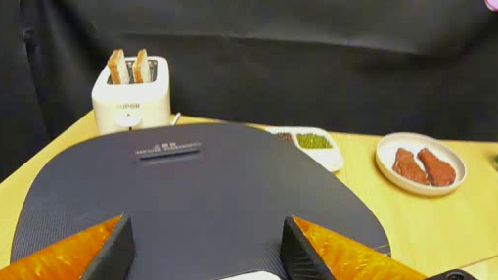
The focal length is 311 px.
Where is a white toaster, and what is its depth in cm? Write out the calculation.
Pixel: (131, 98)
Edges: (92, 100), (168, 90)
Size in pixels = sqrt((168 - 92)**2 + (100 - 90)**2) = 77 px
Real size ~ 11.7 cm
Depth = focal length * real size / size in pixels = 311 * 11.7 / 77 = 47.3 cm
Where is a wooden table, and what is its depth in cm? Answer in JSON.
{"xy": [456, 232], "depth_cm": 34.0}
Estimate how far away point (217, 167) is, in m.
0.195
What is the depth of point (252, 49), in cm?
77.2
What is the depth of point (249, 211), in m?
0.158
